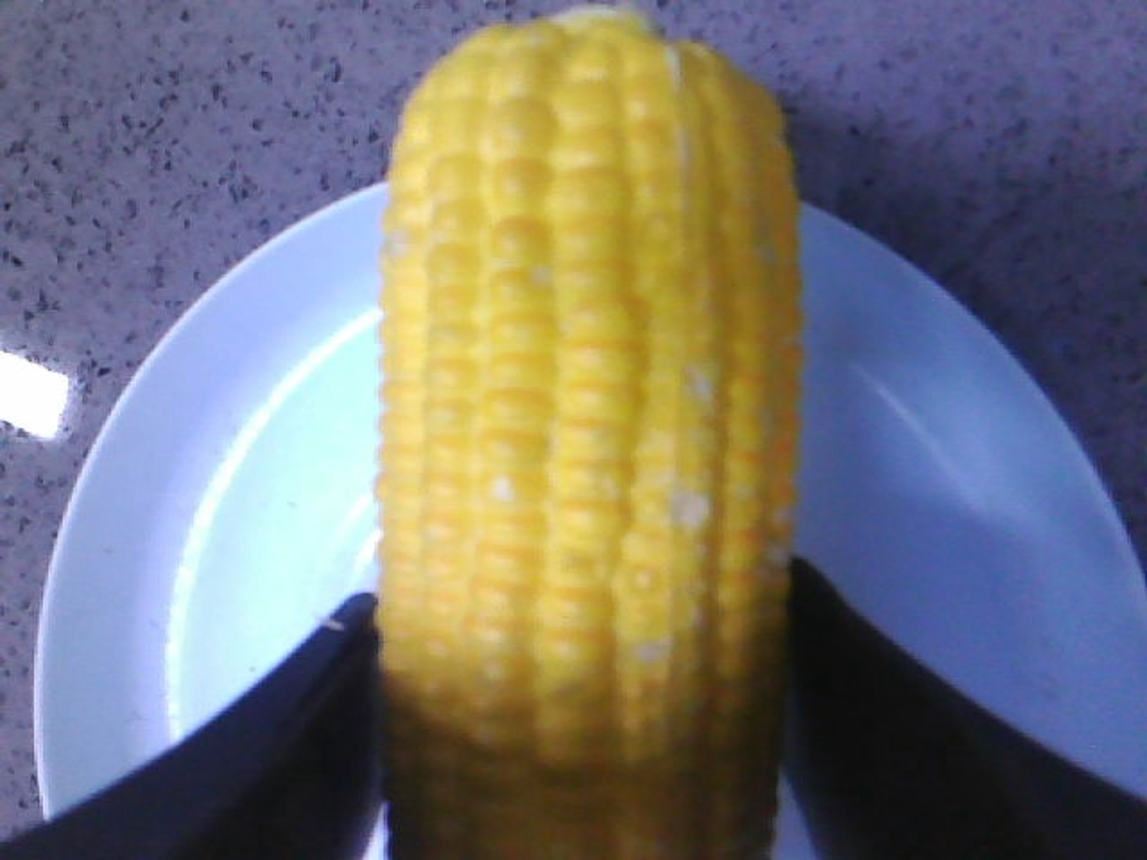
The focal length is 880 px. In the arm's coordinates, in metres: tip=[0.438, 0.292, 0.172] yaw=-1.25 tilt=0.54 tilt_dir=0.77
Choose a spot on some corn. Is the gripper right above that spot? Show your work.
Corn: at (592, 296)
Spot straight below the gripper: (590, 651)
Error right in the image ~ 0.009 m
Error up in the image ~ 0.040 m
Image right, in the arm's axes = (cos(yaw), sin(yaw)) = (cos(-1.25), sin(-1.25)) = (0.315, -0.949)
Image up, in the arm's axes = (-sin(yaw), cos(yaw)) = (0.949, 0.315)
Move = error right * image right + error up * image up = 0.009 * (0.315, -0.949) + 0.040 * (0.949, 0.315) = (0.041, 0.004) m
Target = tip + move = (0.438, 0.292) + (0.041, 0.004) = (0.479, 0.296) m
Length of the move = sqrt(0.041**2 + 0.004**2) = 0.041 m
Lined up (within 0.02 m)? 0.041 >= 0.02, so no
